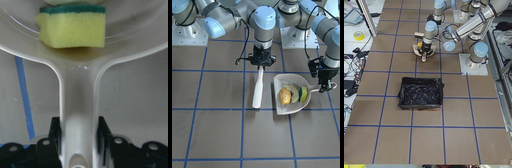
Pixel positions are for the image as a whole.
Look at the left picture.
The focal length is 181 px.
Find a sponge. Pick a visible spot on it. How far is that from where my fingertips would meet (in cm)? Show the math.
Where the fingertips would meet: pixel (78, 129), depth ~ 15.9 cm
Sponge: pixel (71, 30), depth ~ 15.4 cm
Forward = object depth - fingertip depth = 15.4 - 15.9 = -0.5 cm
Right of the fingertips ~ -0.6 cm
Down from the fingertips ~ -8.6 cm
Distance = sqrt(forward**2 + right**2 + down**2) = sqrt((-0.5)**2 + (-0.6)**2 + (-8.6)**2) = 8.6 cm
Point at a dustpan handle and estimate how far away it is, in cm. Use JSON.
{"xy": [77, 124], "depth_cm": 15.1}
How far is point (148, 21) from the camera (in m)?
0.175
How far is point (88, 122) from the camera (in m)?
0.150
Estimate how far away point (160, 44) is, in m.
0.139
